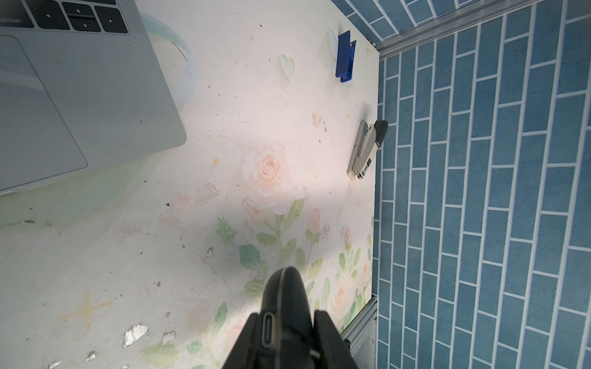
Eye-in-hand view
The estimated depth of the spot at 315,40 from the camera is three hundred eighty-two millimetres.
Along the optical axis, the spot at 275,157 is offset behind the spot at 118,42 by one hundred forty-eight millimetres.
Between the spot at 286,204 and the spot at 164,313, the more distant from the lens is the spot at 286,204.
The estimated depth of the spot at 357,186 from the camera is five hundred fifty-two millimetres.
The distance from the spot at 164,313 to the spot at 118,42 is two hundred forty-nine millimetres.
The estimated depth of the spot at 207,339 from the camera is two hundred sixty-seven millimetres.
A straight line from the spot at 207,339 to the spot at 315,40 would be four hundred eighty-two millimetres long.
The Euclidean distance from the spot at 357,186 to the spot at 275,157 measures three hundred six millimetres.
